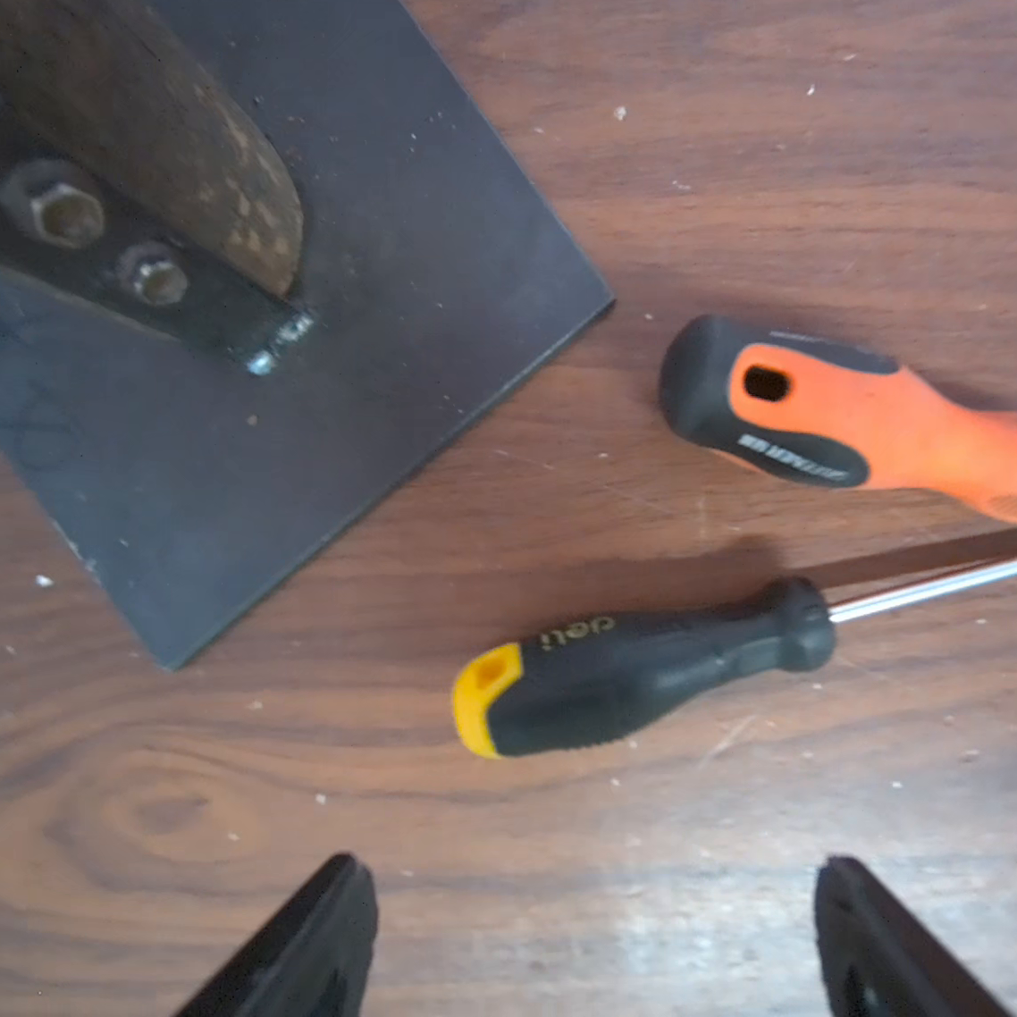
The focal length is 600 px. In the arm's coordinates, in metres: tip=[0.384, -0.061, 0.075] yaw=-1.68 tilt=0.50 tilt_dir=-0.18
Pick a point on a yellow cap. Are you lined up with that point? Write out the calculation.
Yellow cap: pixel (492, 672)
Where the gripper would land: (579, 743)
Offset right in the image ≈ -0.018 m
Offset up in the image ≈ 0.021 m
Image right, in the arm's axes = (cos(yaw), sin(yaw)) = (cos(-1.68), sin(-1.68)) = (-0.109, -0.994)
Image up, in the arm's axes = (-sin(yaw), cos(yaw)) = (0.994, -0.109)
Move = offset right × image right + offset up × image up = -0.018 × (-0.109, -0.994) + 0.021 × (0.994, -0.109) = (0.023, 0.016) m
Target = tip + move = (0.384, -0.061) + (0.023, 0.016) = (0.407, -0.045) m
Distance to move = √(0.023² + 0.016²) = 0.028 m
Lined up (within 0.02 m)? 0.028 ≥ 0.02, so no
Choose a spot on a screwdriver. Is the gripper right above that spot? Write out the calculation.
Screwdriver: pixel (809, 407)
Where the gripper would land: (579, 743)
Offset right in the image ≈ 0.047 m
Offset up in the image ≈ 0.073 m
Image right, in the arm's axes = (cos(yaw), sin(yaw)) = (cos(-1.68), sin(-1.68)) = (-0.109, -0.994)
Image up, in the arm's axes = (-sin(yaw), cos(yaw)) = (0.994, -0.109)
Move = offset right × image right + offset up × image up = 0.047 × (-0.109, -0.994) + 0.073 × (0.994, -0.109) = (0.067, -0.055) m
Target = tip + move = (0.384, -0.061) + (0.067, -0.055) = (0.451, -0.116) m
Distance to move = √(0.067² + (-0.055)²) = 0.087 m
Lined up (within 0.02 m)? 0.087 ≥ 0.02, so no
